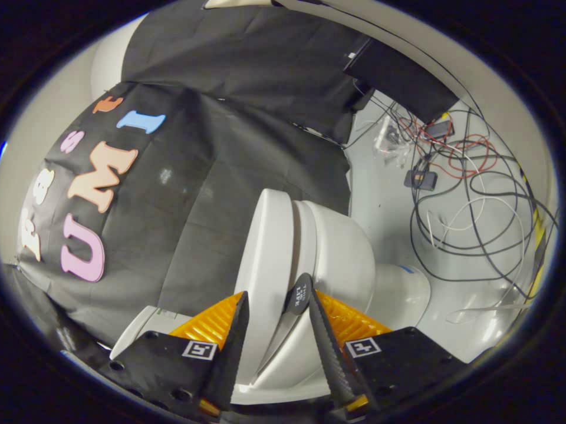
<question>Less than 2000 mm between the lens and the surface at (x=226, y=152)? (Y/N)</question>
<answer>Y</answer>
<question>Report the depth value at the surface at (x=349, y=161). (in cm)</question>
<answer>82.1 cm</answer>
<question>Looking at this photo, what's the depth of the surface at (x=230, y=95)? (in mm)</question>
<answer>790 mm</answer>
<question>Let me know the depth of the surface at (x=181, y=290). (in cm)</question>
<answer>54.8 cm</answer>
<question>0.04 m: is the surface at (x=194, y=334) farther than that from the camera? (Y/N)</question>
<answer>Y</answer>
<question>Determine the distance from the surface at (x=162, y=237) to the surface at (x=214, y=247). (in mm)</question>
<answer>198 mm</answer>
